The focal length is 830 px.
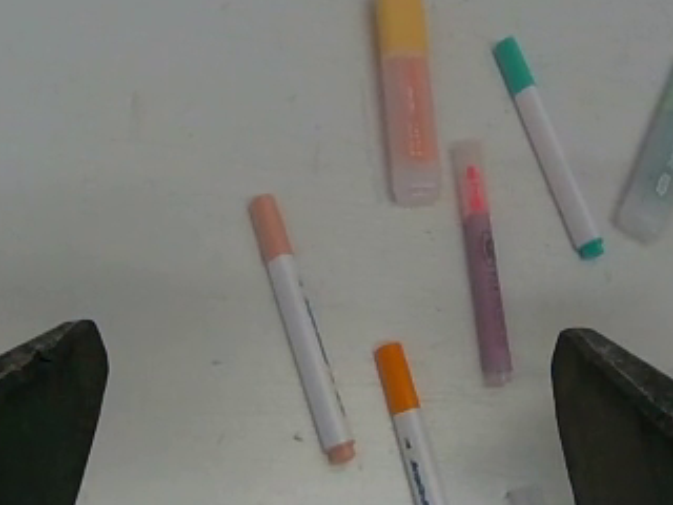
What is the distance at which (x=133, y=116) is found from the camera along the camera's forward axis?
0.389m

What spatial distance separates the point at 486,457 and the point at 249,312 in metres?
0.122

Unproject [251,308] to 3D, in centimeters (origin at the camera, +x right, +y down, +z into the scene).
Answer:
(-3.7, 2.5, 36.7)

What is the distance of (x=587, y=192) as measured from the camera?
0.414 metres

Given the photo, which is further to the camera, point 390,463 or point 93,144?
point 93,144

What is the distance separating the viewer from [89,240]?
36.5cm

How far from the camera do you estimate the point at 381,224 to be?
1.280 ft

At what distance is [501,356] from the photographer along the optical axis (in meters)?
0.371

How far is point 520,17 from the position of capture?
444 mm

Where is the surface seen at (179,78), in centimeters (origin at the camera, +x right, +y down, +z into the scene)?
(-7.5, -8.3, 39.9)

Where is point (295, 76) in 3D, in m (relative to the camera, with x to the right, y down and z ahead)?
(-0.020, -0.087, 0.410)

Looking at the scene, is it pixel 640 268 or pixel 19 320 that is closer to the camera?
pixel 19 320

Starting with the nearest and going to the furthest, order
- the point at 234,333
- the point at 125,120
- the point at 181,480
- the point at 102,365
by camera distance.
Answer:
1. the point at 102,365
2. the point at 181,480
3. the point at 234,333
4. the point at 125,120

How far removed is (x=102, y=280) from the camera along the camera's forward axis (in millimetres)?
360

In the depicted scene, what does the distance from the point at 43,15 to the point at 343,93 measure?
150 mm

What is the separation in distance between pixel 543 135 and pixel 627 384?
318mm

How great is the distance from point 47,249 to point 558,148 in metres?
0.247

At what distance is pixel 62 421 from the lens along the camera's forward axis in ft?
0.428

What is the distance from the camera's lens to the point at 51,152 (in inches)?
14.81

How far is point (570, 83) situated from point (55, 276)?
27.6cm

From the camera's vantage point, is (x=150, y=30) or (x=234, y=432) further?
(x=150, y=30)

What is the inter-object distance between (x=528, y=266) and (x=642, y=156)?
8.9 cm

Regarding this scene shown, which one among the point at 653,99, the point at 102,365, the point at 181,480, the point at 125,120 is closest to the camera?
the point at 102,365
